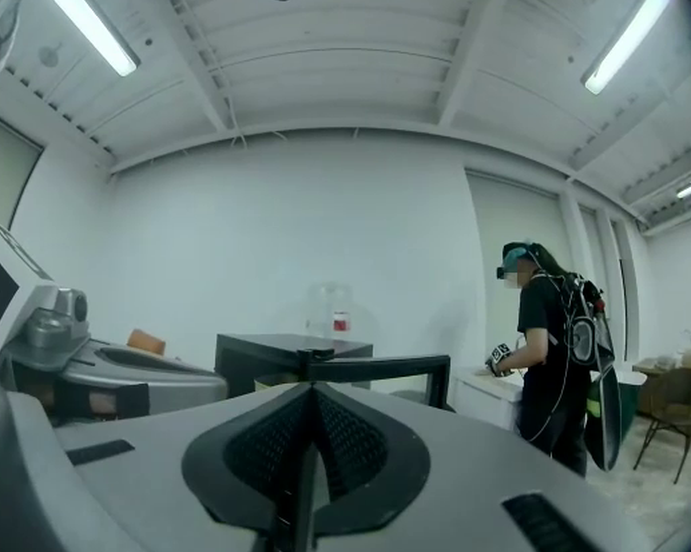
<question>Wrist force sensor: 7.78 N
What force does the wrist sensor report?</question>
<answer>The wrist sensor reports a force of 7.78 N.</answer>
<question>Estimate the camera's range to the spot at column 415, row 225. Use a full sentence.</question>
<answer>Seen from the camera, the spot at column 415, row 225 lies at a depth of 149 cm.</answer>
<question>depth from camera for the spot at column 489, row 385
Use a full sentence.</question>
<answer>Seen from the camera, the spot at column 489, row 385 lies at a depth of 91 cm.</answer>
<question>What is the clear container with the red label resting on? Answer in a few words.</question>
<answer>On a dark box-shaped surface</answer>
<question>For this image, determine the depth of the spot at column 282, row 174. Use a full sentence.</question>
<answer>The camera sees the spot at column 282, row 174 at a depth of 156 cm.</answer>
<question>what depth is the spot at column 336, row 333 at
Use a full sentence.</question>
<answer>In this image, the depth of the spot at column 336, row 333 is roughly 101 cm.</answer>
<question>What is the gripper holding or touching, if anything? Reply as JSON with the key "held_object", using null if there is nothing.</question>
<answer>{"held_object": null}</answer>
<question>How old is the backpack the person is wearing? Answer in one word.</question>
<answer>Unknown</answer>
